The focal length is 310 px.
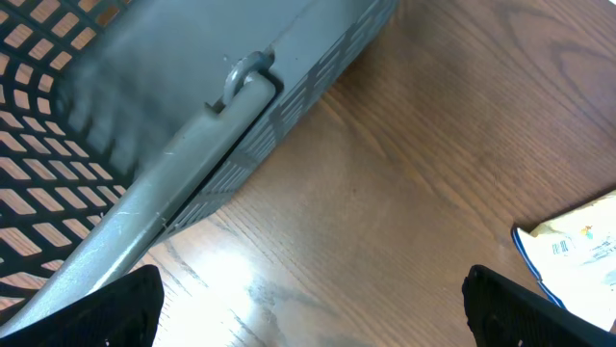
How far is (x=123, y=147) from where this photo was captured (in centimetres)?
36.1

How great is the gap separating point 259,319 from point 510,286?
326 mm

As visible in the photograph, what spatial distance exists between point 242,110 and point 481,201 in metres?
0.340

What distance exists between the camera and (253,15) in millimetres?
381

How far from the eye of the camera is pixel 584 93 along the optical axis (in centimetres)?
39.3

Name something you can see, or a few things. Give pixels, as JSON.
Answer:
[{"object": "grey mesh basket", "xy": [192, 145]}]

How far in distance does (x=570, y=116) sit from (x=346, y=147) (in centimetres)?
28.9

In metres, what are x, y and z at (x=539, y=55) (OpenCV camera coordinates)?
(0.293, -0.152, 0.394)

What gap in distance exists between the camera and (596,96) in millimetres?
393

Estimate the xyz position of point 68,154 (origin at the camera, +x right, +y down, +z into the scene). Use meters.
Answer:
(-0.262, -0.021, 0.337)

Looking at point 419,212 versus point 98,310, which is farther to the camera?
point 419,212

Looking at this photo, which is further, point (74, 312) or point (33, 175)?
point (33, 175)

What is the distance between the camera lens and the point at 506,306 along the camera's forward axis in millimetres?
72

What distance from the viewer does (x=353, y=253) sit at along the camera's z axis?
1.196 feet

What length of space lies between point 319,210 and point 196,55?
0.236m

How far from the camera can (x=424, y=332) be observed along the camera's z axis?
0.363 m

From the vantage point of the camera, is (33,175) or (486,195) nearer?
(33,175)

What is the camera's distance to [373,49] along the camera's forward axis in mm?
386
